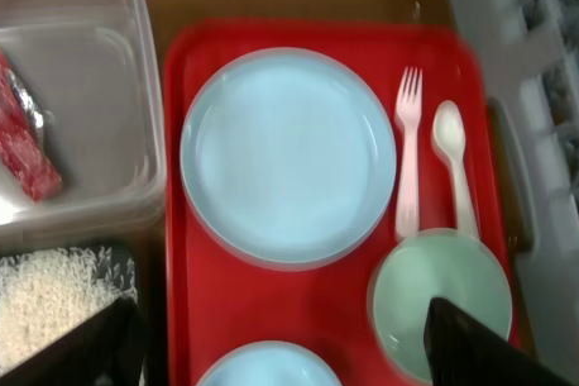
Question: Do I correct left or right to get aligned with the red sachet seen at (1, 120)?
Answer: Left

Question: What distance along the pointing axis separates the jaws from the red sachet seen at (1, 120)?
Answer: 0.234m

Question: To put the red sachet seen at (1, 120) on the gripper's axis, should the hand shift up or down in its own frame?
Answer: Down

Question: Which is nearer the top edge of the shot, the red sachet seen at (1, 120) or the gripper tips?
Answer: The red sachet seen at (1, 120)

